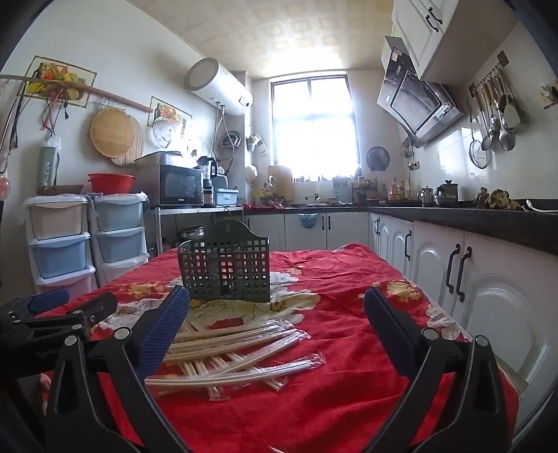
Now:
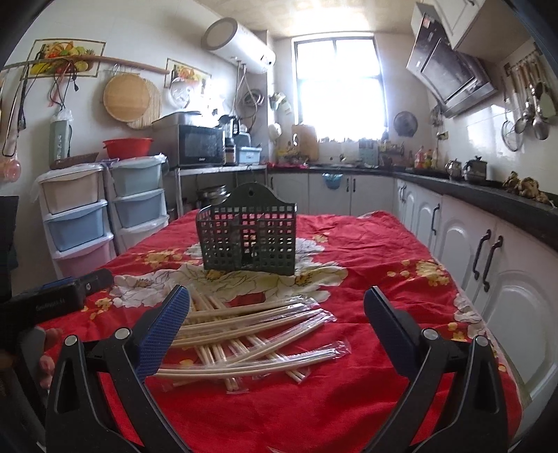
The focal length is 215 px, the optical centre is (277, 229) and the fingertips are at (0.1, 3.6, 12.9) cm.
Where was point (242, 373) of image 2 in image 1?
[224, 382]
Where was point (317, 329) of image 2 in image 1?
[292, 345]
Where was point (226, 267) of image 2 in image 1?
[206, 297]
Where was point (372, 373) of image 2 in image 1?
[347, 376]
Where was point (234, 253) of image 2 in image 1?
[213, 283]
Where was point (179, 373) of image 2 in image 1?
[166, 382]
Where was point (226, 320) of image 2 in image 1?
[207, 340]
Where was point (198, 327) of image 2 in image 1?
[182, 346]
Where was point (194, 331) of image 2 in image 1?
[178, 349]
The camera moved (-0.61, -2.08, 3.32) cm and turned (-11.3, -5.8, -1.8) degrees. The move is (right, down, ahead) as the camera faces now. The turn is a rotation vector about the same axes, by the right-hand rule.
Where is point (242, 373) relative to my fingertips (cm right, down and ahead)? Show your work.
Match in image 1: (224, 382)
Lens distortion: too large to triangulate
Estimated depth: about 16.7 cm
Right of the camera: about -3.3 cm
Down from the camera: about 13.6 cm
Offset = (right, down, depth) - fingertips = (-3.3, 13.6, 16.7) - (0.1, 3.6, 12.9) = (-3.4, 10.0, 3.8) cm
Is that point where the fingertips would close? no
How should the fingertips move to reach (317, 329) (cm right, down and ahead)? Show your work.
Match in image 1: (292, 345)
Lens distortion: too large to triangulate
Estimated depth: about 24.1 cm
Right of the camera: about 5.0 cm
Down from the camera: about 12.3 cm
Offset = (right, down, depth) - fingertips = (5.0, 12.3, 24.1) - (0.1, 3.6, 12.9) = (4.9, 8.7, 11.2) cm
Is that point where the fingertips would close? no
